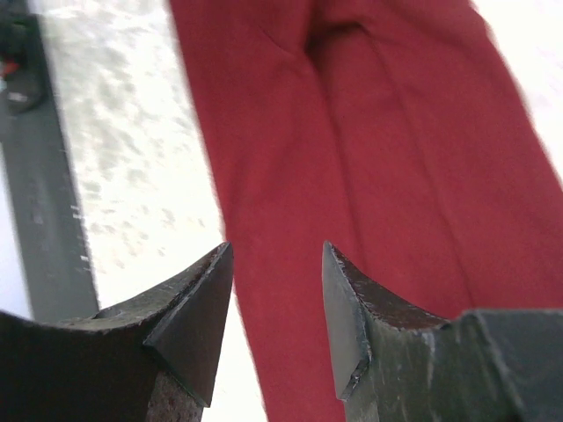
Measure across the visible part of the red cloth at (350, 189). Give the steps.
Actual span ≈ 25.5 cm
Edges: (224, 218), (539, 146)
Apparent span = √((539 − 224)² + (218 − 146)²) = 323 px
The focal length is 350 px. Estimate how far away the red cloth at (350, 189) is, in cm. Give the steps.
Depth = focal length × actual span ÷ apparent span = 350 × 25.5 ÷ 323 = 27.6 cm
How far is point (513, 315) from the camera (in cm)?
3.4
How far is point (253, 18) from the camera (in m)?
0.319
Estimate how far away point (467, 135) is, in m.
0.249
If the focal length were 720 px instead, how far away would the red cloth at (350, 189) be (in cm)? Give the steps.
Depth = focal length × actual span ÷ apparent span = 720 × 25.5 ÷ 323 = 56.8 cm
